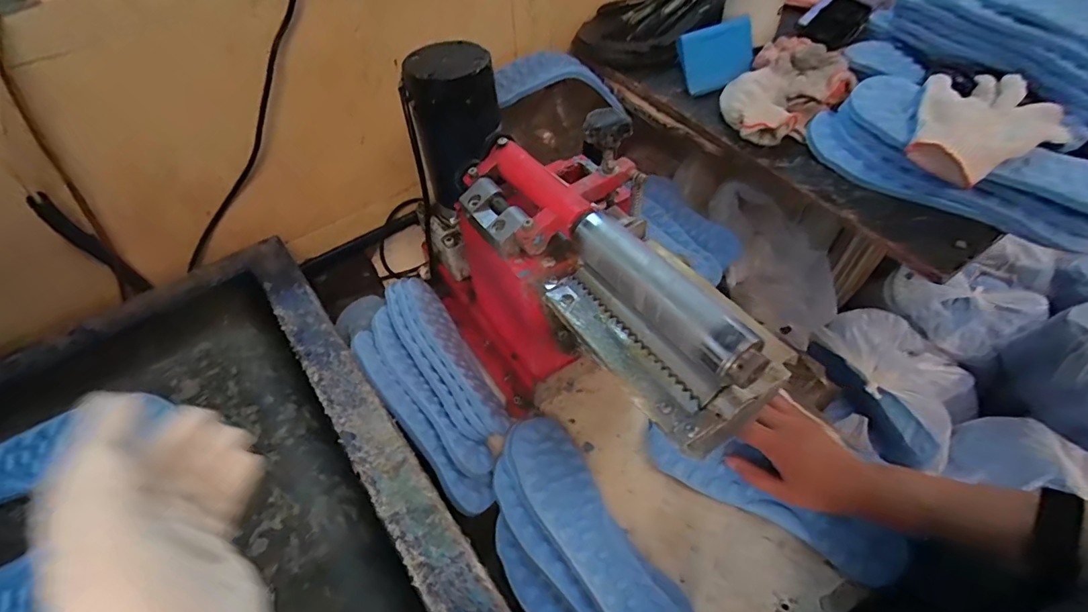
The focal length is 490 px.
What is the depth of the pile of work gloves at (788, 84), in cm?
59.2
